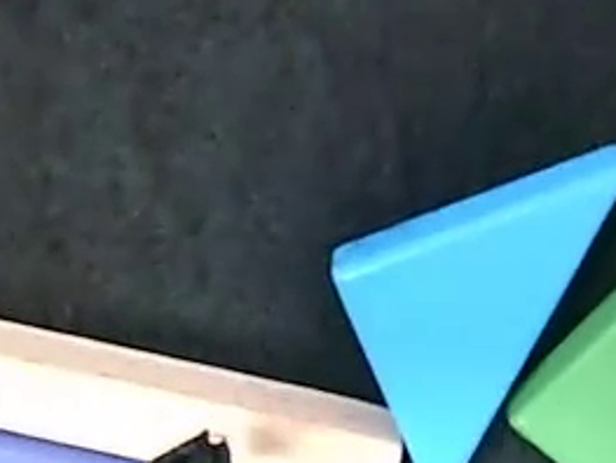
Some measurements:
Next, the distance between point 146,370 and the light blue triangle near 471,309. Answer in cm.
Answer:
Around 4.1 cm
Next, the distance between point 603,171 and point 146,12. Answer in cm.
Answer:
Around 5.2 cm
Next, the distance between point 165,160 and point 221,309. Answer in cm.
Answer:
Around 2.0 cm
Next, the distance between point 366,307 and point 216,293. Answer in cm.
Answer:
Around 2.1 cm
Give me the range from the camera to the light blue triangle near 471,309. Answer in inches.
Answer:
Around 4.7 in
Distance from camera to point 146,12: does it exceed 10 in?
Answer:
No
